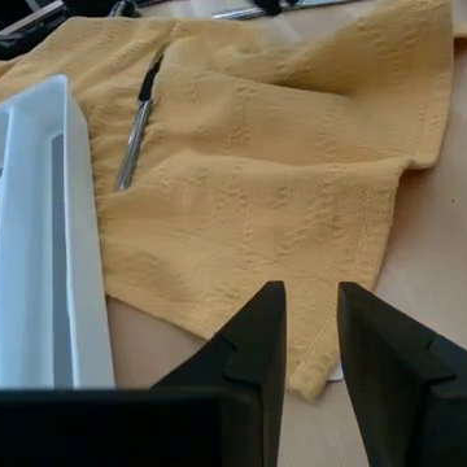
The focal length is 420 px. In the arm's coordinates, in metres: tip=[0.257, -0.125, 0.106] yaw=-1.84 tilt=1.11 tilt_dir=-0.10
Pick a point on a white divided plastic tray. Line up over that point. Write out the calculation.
White divided plastic tray: at (49, 311)
Going straight down, the gripper lands at: (374, 427)
Gap right in the picture: about -0.206 m
Gap up in the picture: about 0.089 m
Picture right, in the arm's axes = (cos(yaw), sin(yaw)) = (cos(-1.84), sin(-1.84)) = (-0.266, -0.964)
Picture up, in the arm's axes = (-sin(yaw), cos(yaw)) = (0.964, -0.266)
Move = gap right * picture right + gap up * picture up = -0.206 * (-0.266, -0.964) + 0.089 * (0.964, -0.266) = (0.141, 0.175) m
New position = tip + move = (0.257, -0.125) + (0.141, 0.175) = (0.398, 0.050) m
Length of the move = sqrt(0.141^2 + 0.175^2) = 0.225 m
Lined up before the move (within 0.02 m)? 0.225 >= 0.02, so no
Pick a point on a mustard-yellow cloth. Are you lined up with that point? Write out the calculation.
Mustard-yellow cloth: at (292, 127)
Going straight down, the gripper lands at: (374, 427)
Gap right in the picture: about -0.024 m
Gap up in the picture: about 0.196 m
Picture right, in the arm's axes = (cos(yaw), sin(yaw)) = (cos(-1.84), sin(-1.84)) = (-0.266, -0.964)
Picture up, in the arm's axes = (-sin(yaw), cos(yaw)) = (0.964, -0.266)
Move = gap right * picture right + gap up * picture up = -0.024 * (-0.266, -0.964) + 0.196 * (0.964, -0.266) = (0.195, -0.029) m
New position = tip + move = (0.257, -0.125) + (0.195, -0.029) = (0.452, -0.154) m
Length of the move = sqrt(0.195^2 + (-0.029)^2) = 0.197 m
Lined up (within 0.02 m)? 0.197 >= 0.02, so no
